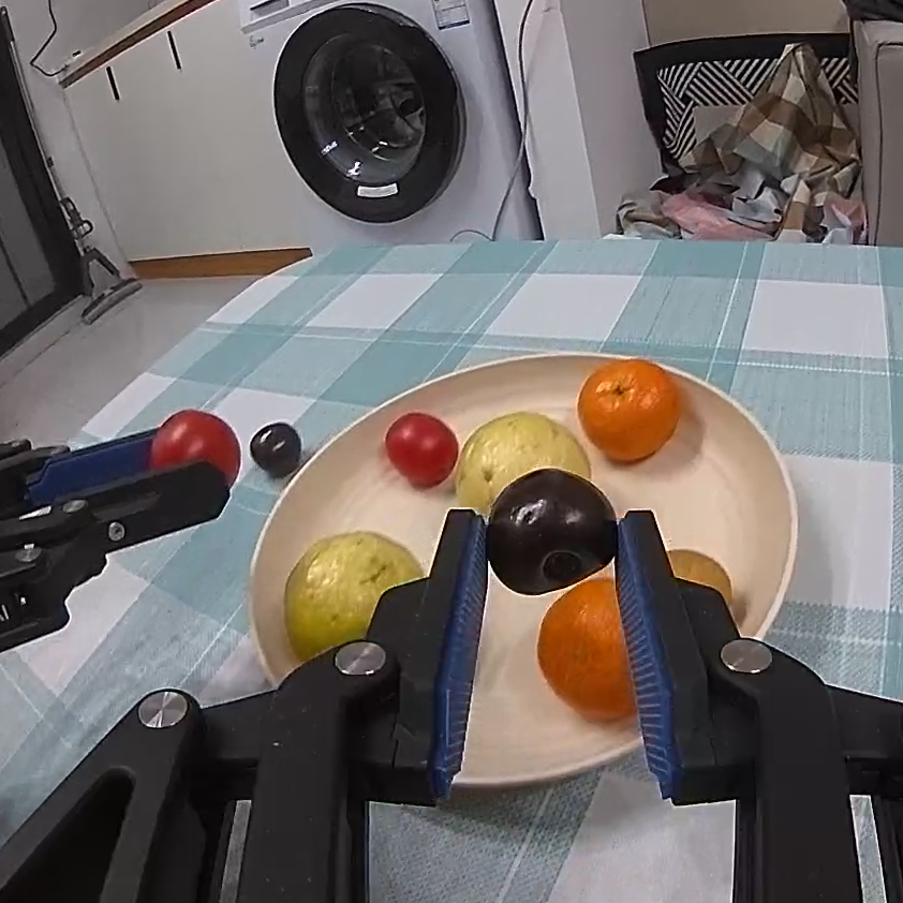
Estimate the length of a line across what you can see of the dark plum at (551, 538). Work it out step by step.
True span ~ 2.2 cm
Opposite edges: (521, 478), (574, 583)
Apparent span = sqrt((574 - 521)**2 + (583 - 478)**2) = 118 px
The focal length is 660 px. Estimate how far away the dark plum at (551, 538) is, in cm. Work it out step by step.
Depth = focal length * true span / apparent span = 660 * 2.2 / 118 = 12.3 cm
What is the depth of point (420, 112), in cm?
136.7
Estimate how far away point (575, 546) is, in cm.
11.4
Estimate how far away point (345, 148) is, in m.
1.411
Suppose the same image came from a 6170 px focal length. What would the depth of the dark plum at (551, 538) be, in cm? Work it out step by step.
Depth = focal length * true span / apparent span = 6170 * 2.2 / 118 = 115.0 cm
